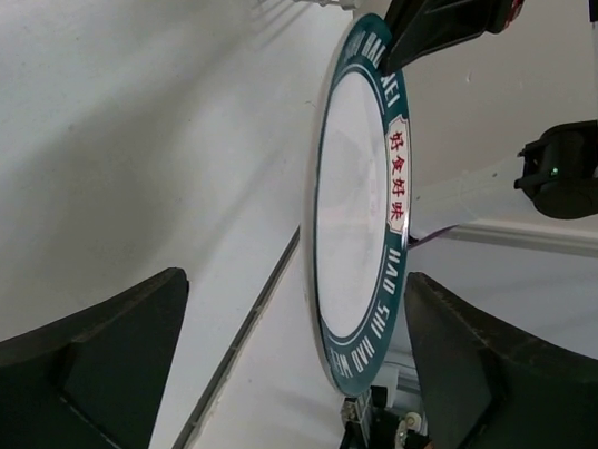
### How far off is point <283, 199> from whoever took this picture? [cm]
58.4 cm

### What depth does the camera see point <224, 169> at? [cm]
45.1 cm

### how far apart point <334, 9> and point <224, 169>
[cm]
36.8 cm

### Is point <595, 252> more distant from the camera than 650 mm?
Yes

